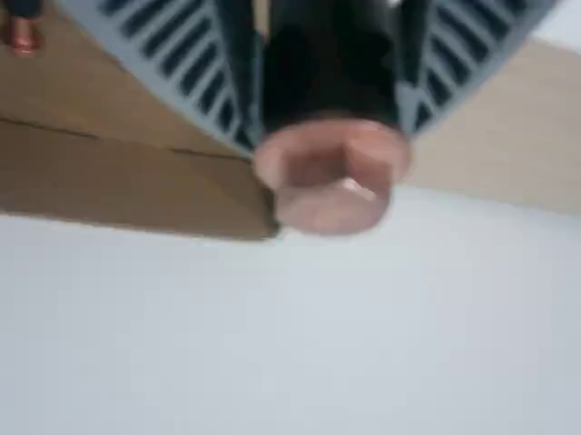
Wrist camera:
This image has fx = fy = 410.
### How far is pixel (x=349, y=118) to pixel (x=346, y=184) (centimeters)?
The distance is about 1.7 cm.

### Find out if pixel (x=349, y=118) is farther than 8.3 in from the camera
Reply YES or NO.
NO

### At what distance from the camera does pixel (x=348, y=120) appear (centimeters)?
Approximately 10.3 cm.

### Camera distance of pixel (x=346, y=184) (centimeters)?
Close to 10.2 cm.

